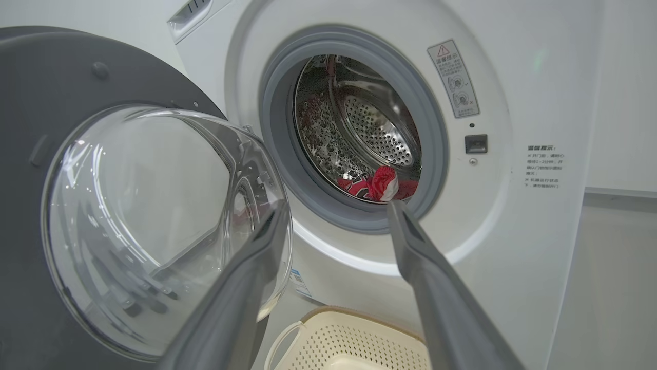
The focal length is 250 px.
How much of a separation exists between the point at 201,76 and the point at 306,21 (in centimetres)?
23.4

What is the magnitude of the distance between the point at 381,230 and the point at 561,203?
0.229 m

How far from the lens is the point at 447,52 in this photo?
23.7 centimetres

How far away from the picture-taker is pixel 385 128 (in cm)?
69.5

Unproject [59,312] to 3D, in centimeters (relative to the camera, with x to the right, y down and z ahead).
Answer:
(-17.8, 8.7, 15.7)

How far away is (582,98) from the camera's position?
7.34 inches

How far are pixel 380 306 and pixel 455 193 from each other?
11.82 inches

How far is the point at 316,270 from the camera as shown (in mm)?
566

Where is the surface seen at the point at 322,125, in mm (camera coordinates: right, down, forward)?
(-13, -159, 701)

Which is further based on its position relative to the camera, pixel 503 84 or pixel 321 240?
pixel 321 240

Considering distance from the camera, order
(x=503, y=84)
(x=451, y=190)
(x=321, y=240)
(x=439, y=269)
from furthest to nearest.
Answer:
(x=321, y=240)
(x=451, y=190)
(x=503, y=84)
(x=439, y=269)

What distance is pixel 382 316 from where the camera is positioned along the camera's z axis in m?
0.509

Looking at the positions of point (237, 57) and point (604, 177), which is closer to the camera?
point (237, 57)

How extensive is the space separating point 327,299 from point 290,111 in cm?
44.9

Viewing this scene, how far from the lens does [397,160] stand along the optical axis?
0.737 meters

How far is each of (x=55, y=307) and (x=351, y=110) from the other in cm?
68.5

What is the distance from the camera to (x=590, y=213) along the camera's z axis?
0.680 metres

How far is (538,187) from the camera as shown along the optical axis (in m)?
0.235

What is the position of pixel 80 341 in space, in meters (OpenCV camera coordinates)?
(-0.172, 0.111, 0.165)

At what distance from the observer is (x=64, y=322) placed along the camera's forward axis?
0.523 feet

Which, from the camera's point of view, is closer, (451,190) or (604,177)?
(451,190)

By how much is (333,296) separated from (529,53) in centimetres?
55.9

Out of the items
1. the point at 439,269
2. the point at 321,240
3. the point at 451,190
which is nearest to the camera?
the point at 439,269
